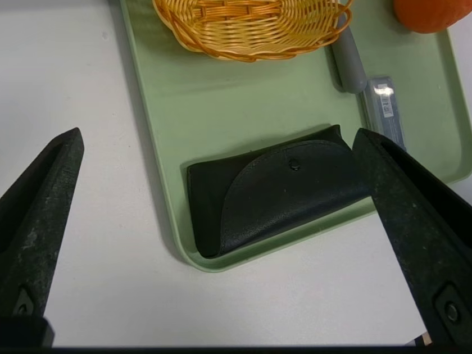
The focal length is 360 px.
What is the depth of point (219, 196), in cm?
27.1
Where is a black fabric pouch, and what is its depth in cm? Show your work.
Position in the image: (262, 191)
Edges: (256, 150), (286, 229)
Span in pixels = sqrt((286 - 256)**2 + (229 - 150)**2) = 85 px
Actual span ~ 6.5 cm
Distance from the camera = focal length * actual span / span in pixels = 360 * 6.5 / 85 = 27.5 cm
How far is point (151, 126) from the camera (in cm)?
27.9
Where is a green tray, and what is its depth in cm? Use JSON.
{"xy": [227, 107], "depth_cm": 31.2}
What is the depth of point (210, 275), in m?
0.294
